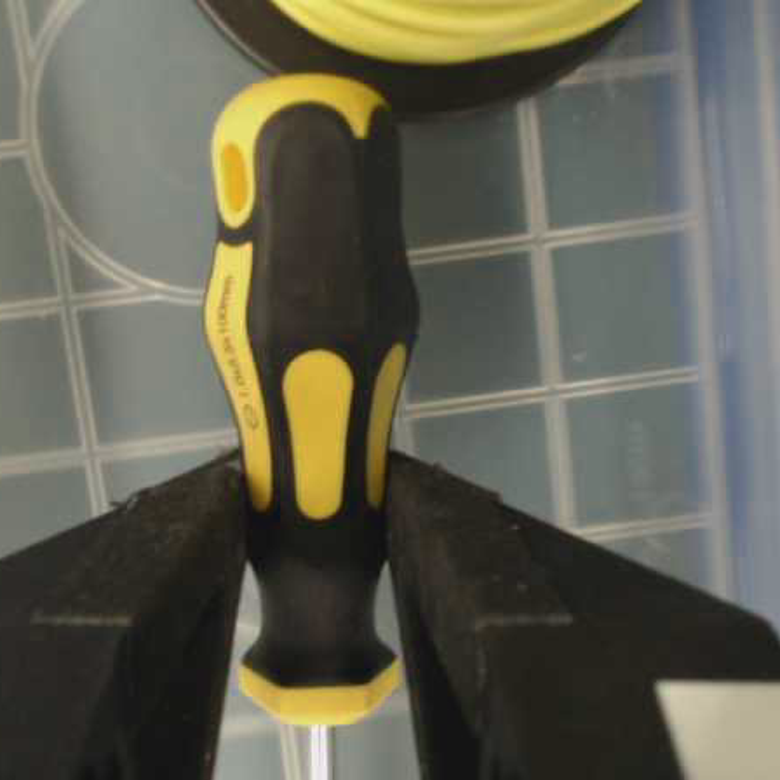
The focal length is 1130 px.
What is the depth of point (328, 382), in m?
0.12
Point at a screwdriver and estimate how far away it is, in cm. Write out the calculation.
Position in the image: (310, 303)
Edge pixels: (310, 75), (310, 725)
Size in pixels = 725 - 75 = 650 px
True size ≈ 7.5 cm
Depth = focal length × true size / size in pixels = 1130 × 7.5 / 650 = 13.0 cm
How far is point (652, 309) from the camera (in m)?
0.20
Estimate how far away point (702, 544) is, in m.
0.20
